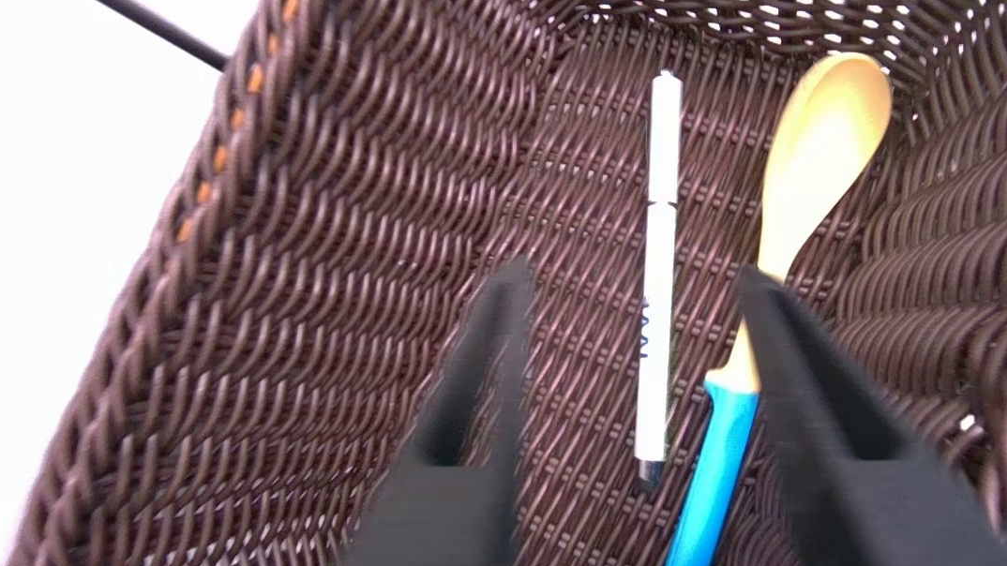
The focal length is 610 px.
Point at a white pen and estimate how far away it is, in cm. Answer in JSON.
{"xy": [659, 271], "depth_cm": 20.4}
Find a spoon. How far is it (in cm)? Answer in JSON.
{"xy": [794, 234], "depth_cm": 18.8}
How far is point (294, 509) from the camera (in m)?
0.21
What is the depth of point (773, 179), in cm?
18.8
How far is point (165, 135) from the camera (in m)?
0.14
